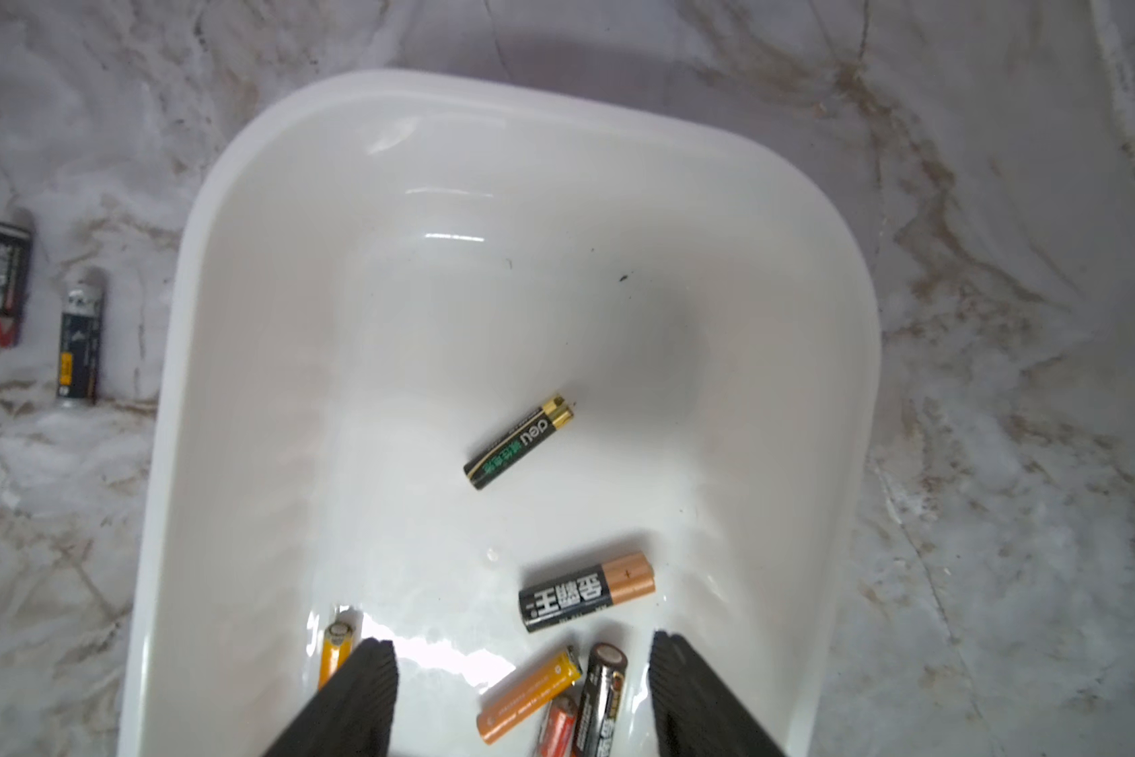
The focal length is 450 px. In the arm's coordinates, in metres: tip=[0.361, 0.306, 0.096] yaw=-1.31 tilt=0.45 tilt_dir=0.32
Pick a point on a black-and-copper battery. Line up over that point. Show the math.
Black-and-copper battery: at (587, 591)
Spot straight below the gripper: (533, 543)
Offset right in the image ≈ 0.020 m
Offset up in the image ≈ -0.015 m
Image right, in the arm's axes = (cos(yaw), sin(yaw)) = (cos(-1.31), sin(-1.31)) = (0.258, -0.966)
Image up, in the arm's axes = (-sin(yaw), cos(yaw)) = (0.966, 0.258)
Move = offset right × image right + offset up × image up = 0.020 × (0.258, -0.966) + (-0.015) × (0.966, 0.258) = (-0.009, -0.023) m
New position = tip + move = (0.361, 0.306) + (-0.009, -0.023) = (0.352, 0.283) m
Length of the move = √((-0.009)² + (-0.023)²) = 0.025 m
Lined up before moving (within 0.02 m)? 0.025 ≥ 0.02, so no
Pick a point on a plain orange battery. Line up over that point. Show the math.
Plain orange battery: at (528, 694)
Spot straight below the gripper: (533, 543)
Offset right in the image ≈ -0.001 m
Offset up in the image ≈ -0.051 m
Image right, in the arm's axes = (cos(yaw), sin(yaw)) = (cos(-1.31), sin(-1.31)) = (0.258, -0.966)
Image up, in the arm's axes = (-sin(yaw), cos(yaw)) = (0.966, 0.258)
Move = offset right × image right + offset up × image up = -0.001 × (0.258, -0.966) + (-0.051) × (0.966, 0.258) = (-0.050, -0.012) m
New position = tip + move = (0.361, 0.306) + (-0.050, -0.012) = (0.311, 0.294) m
Length of the move = √((-0.050)² + (-0.012)²) = 0.051 m
Lined up before moving (within 0.02 m)? 0.051 ≥ 0.02, so no
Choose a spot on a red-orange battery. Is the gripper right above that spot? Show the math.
Red-orange battery: at (548, 753)
Spot straight below the gripper: (533, 543)
Offset right in the image ≈ 0.007 m
Offset up in the image ≈ -0.072 m
Image right, in the arm's axes = (cos(yaw), sin(yaw)) = (cos(-1.31), sin(-1.31)) = (0.258, -0.966)
Image up, in the arm's axes = (-sin(yaw), cos(yaw)) = (0.966, 0.258)
Move = offset right × image right + offset up × image up = 0.007 × (0.258, -0.966) + (-0.072) × (0.966, 0.258) = (-0.068, -0.025) m
New position = tip + move = (0.361, 0.306) + (-0.068, -0.025) = (0.293, 0.281) m
Length of the move = √((-0.068)² + (-0.025)²) = 0.072 m
Lined up (within 0.02 m)? 0.072 ≥ 0.02, so no
